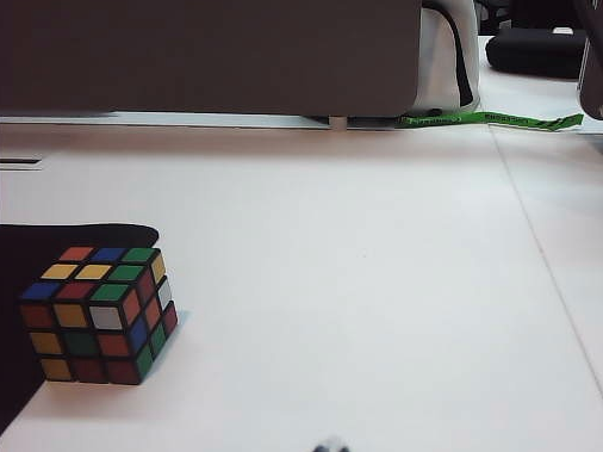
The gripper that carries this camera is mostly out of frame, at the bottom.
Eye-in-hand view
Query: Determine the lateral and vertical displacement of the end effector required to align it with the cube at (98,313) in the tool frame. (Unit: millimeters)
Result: Left 144 mm, down 102 mm.
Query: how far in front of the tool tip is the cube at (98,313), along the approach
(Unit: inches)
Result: 6.2 in.
